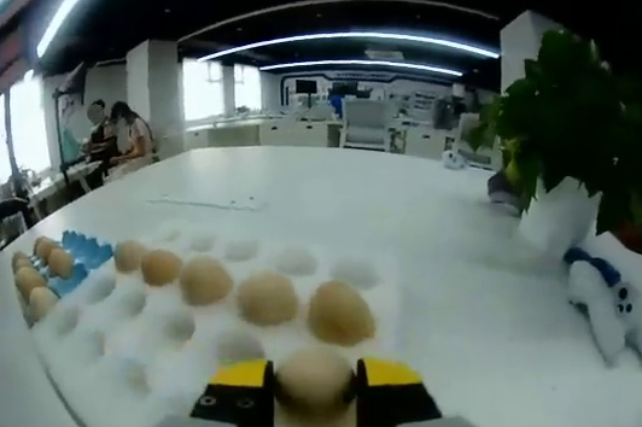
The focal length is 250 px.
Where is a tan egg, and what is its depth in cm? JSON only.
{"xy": [340, 319], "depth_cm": 13.8}
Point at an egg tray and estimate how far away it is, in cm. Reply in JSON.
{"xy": [132, 355], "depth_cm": 11.8}
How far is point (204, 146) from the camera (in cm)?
281.6
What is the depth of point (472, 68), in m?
4.171
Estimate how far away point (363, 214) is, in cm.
36.8
